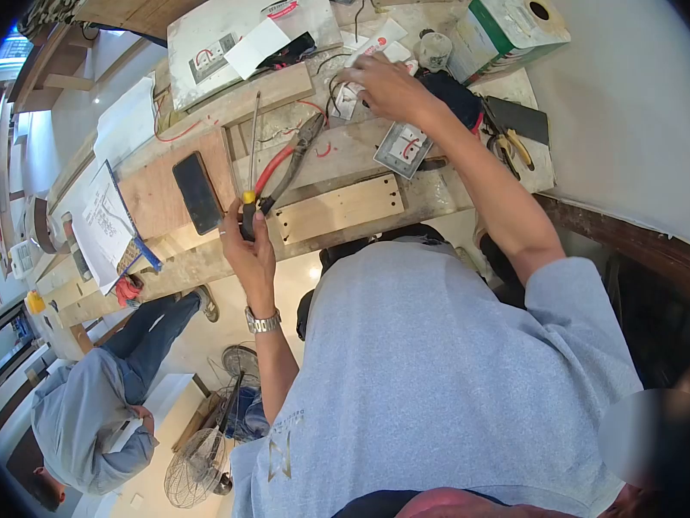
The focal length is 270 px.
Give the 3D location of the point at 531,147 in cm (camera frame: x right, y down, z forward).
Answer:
(42.2, -25.2, 45.2)

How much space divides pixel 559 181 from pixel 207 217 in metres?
0.831

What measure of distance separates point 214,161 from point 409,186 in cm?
39.4

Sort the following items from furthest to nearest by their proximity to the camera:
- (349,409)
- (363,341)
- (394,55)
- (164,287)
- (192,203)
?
1. (164,287)
2. (192,203)
3. (394,55)
4. (363,341)
5. (349,409)

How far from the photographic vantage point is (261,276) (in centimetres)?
40.4

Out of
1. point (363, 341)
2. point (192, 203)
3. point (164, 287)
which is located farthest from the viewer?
point (164, 287)

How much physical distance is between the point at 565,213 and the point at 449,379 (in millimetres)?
577

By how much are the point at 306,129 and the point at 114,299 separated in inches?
38.47

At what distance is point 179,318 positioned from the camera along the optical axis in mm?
1424

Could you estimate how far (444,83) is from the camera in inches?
16.95

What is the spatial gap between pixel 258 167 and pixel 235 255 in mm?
186

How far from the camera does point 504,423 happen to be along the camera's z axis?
0.142 metres

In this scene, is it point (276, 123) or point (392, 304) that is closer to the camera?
point (392, 304)

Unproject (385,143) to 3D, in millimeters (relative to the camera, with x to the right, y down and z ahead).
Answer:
(71, -205, 434)

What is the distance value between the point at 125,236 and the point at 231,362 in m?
1.681

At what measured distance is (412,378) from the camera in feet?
0.709

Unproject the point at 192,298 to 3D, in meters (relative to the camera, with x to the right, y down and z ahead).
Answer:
(-1.045, 0.274, 1.586)

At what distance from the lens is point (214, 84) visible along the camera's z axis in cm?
43.3

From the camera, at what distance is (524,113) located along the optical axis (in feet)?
1.319

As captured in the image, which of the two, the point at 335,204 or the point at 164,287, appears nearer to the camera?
the point at 335,204

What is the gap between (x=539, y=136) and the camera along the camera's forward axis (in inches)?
15.98

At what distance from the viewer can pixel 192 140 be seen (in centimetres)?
44.4
